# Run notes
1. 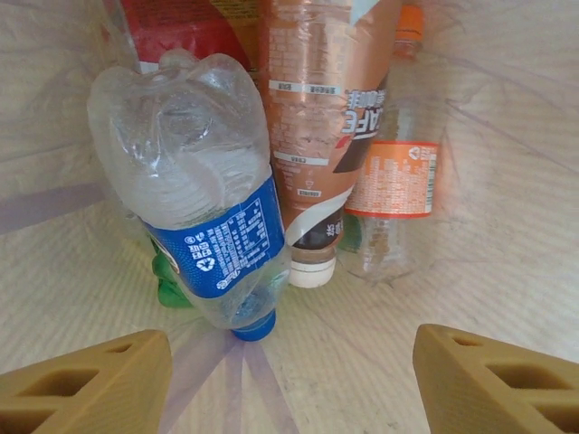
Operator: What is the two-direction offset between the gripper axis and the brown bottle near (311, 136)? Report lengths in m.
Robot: That's 0.010 metres to the right and 0.036 metres up.
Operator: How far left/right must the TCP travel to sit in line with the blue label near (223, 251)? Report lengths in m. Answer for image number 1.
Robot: 0.025 metres to the left, roughly.
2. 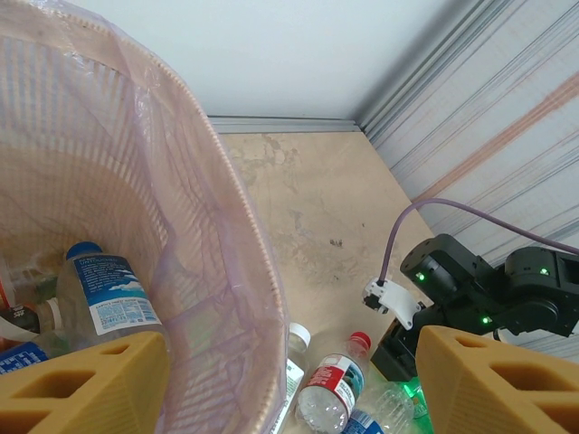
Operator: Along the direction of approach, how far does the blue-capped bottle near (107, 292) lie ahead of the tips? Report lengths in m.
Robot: 0.126 metres more.
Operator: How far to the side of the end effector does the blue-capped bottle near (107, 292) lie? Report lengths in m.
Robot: From here, 0.127 metres to the left.
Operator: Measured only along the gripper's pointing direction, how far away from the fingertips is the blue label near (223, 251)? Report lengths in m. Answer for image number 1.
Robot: 0.046 metres along the approach axis.
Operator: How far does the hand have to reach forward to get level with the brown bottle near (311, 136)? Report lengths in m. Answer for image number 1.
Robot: 0.080 metres ahead.
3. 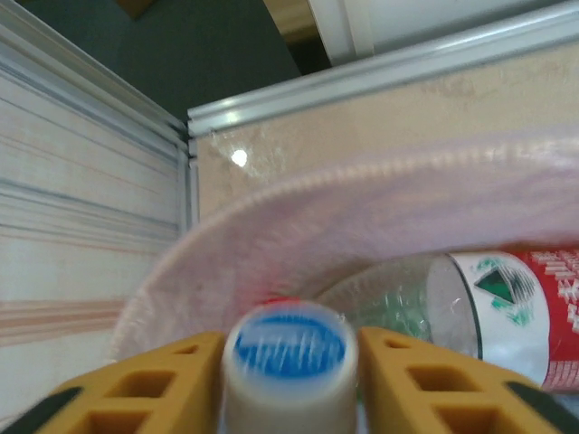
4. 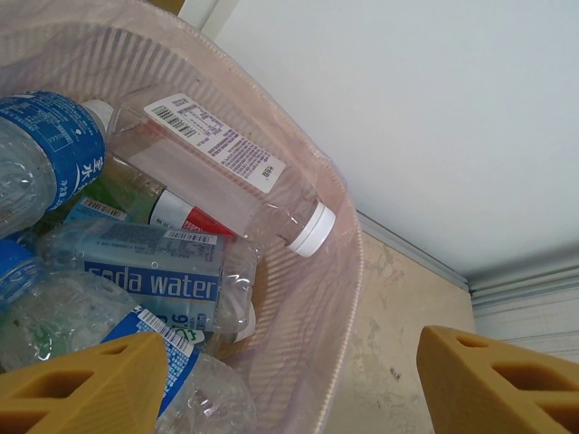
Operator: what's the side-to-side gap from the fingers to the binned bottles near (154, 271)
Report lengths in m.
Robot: Around 0.078 metres to the left.
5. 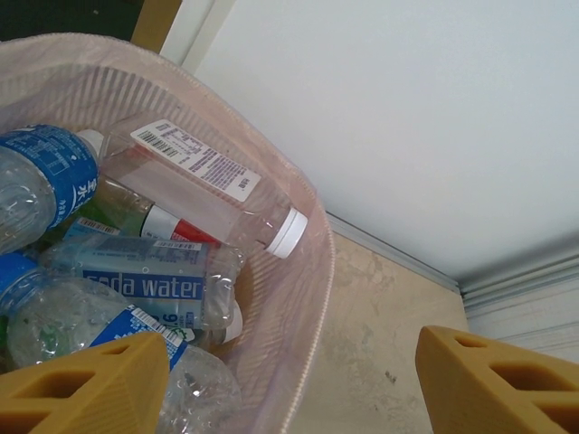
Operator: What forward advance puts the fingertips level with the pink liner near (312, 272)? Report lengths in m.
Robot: I'd say 0.153 metres.
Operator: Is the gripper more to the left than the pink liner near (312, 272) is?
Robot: yes
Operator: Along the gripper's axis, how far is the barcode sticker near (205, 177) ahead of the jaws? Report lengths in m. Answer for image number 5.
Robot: About 0.173 metres, forward only.
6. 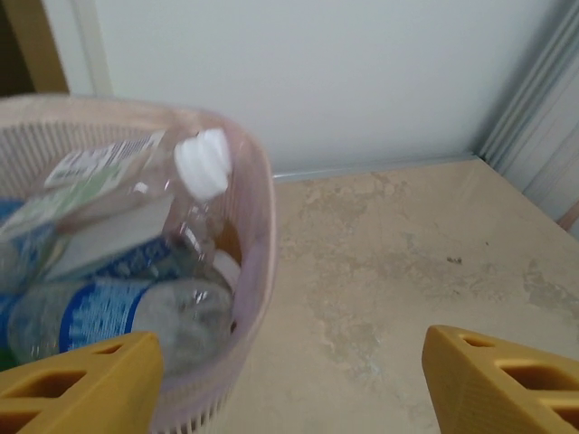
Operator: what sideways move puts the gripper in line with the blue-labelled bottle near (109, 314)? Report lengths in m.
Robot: That's 0.095 metres to the left.
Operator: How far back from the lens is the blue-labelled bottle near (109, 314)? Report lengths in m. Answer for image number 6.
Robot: That's 0.186 metres.
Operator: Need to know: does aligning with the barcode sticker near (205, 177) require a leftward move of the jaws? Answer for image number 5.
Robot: yes
